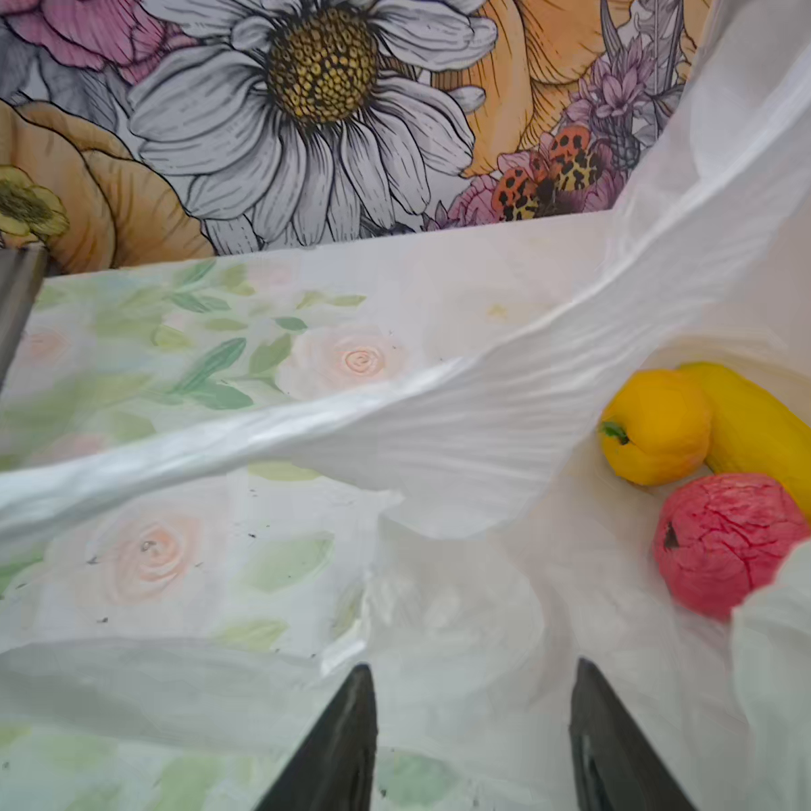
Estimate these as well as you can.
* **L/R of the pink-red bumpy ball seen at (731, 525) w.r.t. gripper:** right
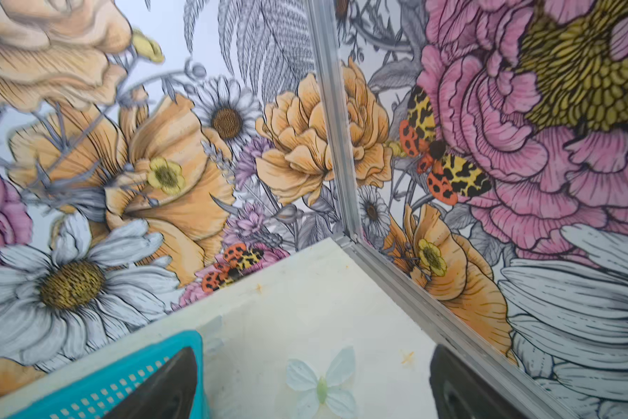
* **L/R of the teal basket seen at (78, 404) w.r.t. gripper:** left
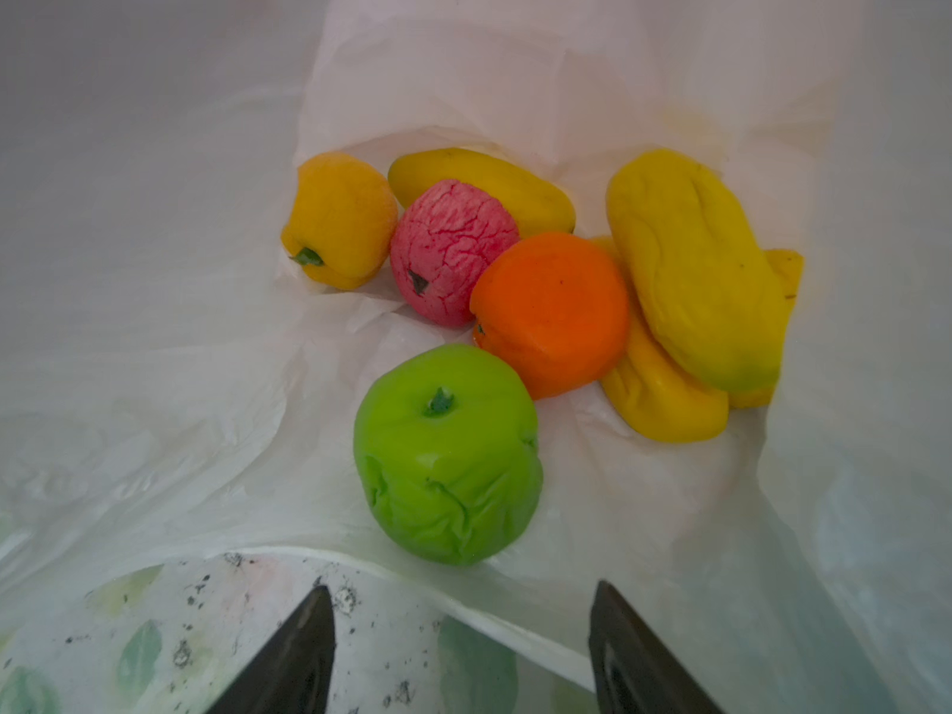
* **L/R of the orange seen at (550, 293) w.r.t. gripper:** right
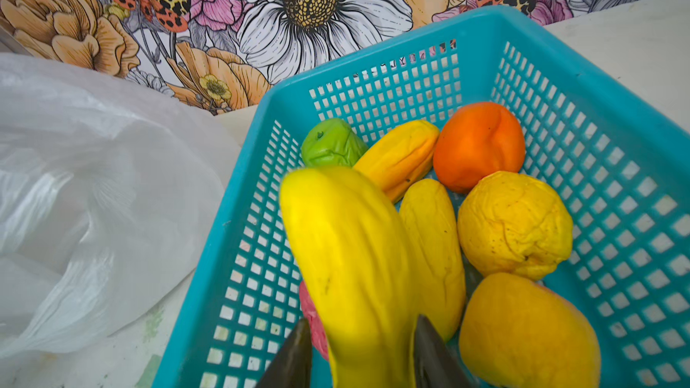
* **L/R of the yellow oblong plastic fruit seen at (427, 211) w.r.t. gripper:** right
